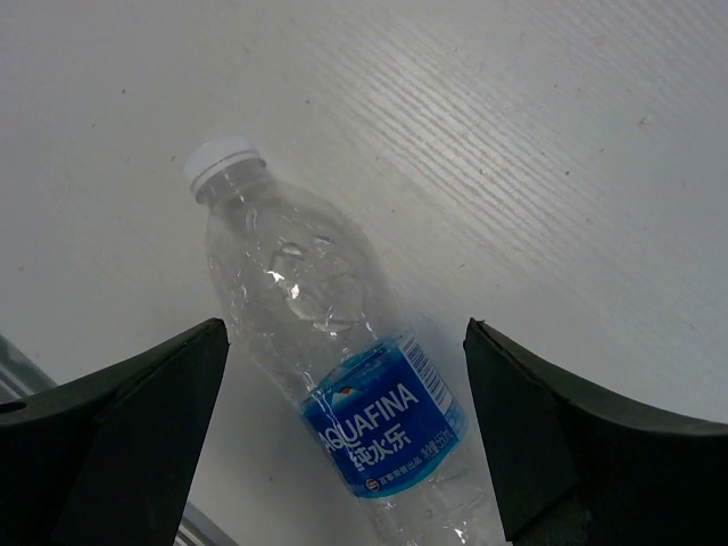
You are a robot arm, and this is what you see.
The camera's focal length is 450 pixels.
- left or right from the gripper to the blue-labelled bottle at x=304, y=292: left
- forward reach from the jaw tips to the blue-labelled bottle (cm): 4.9
